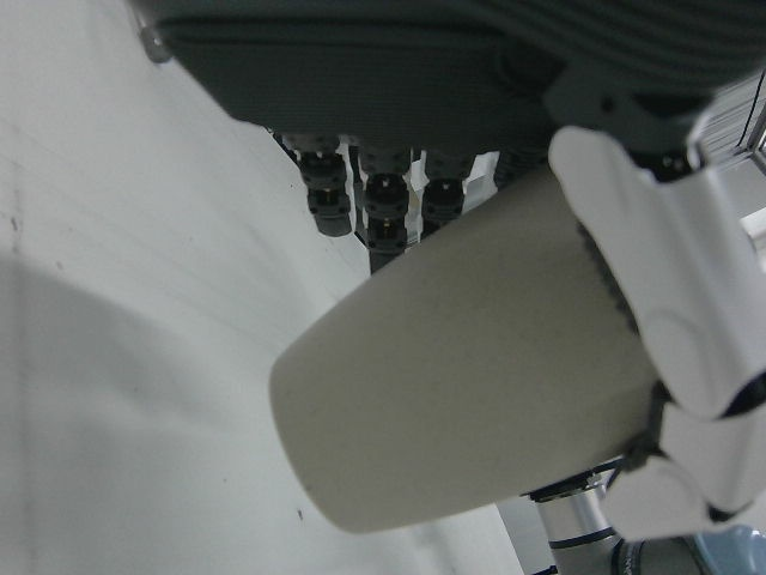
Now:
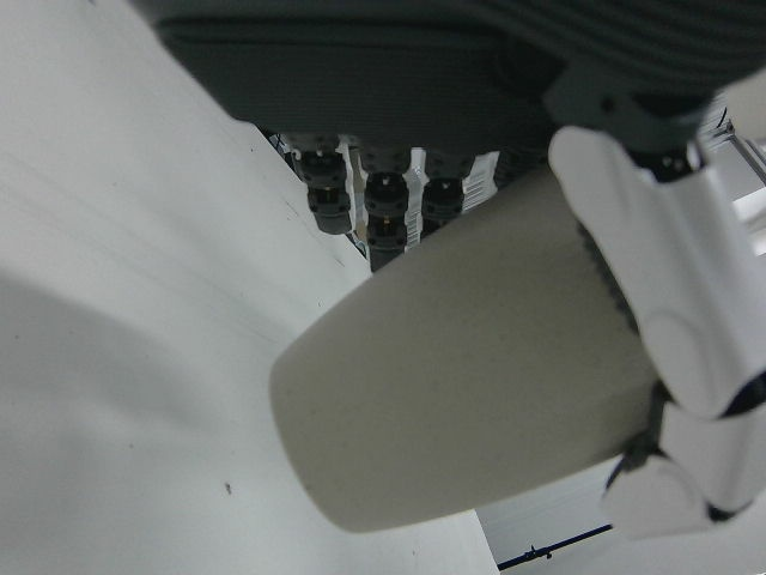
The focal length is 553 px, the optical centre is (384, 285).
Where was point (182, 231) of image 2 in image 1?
[245, 270]
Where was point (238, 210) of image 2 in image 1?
[287, 243]
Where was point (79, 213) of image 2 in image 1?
[168, 264]
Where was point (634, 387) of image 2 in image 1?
moved
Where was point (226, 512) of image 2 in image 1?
[301, 531]
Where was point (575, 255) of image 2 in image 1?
moved
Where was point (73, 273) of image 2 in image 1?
[170, 321]
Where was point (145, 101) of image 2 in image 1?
[207, 148]
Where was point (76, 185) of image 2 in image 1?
[163, 238]
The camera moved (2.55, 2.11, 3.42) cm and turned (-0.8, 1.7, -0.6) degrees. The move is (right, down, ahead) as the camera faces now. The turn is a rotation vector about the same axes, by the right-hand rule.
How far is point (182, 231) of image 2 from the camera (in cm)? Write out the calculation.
In image 1: (245, 270)
Lens distortion: small
Without the rotation = (245, 270) rotated by (0.8, -1.7, 0.6) degrees = (228, 261)
Shift in x = 228 − 182 = 46 px
Pixels from centre = 228 − 384 = -156 px
Depth = (focal length × move right − pixels from centre × move ahead) / shift = (553 × 2.55 − (-156) × 3.42) / 46 = (1410.15 − (-533.52)) / 46 = 1943.67 / 46 = 42.3 cm
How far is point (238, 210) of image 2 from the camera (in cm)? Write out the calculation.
In image 1: (287, 243)
Lens distortion: small
Without the rotation = (287, 243) rotated by (0.8, -1.7, 0.6) degrees = (270, 234)
Shift in x = 270 − 238 = 32 px
Pixels from centre = 270 − 384 = -114 px
Depth = (focal length × move right − pixels from centre × move ahead) / shift = (553 × 2.55 − (-114) × 3.42) / 32 = (1410.15 − (-389.88)) / 32 = 1800.03 / 32 = 56.3 cm
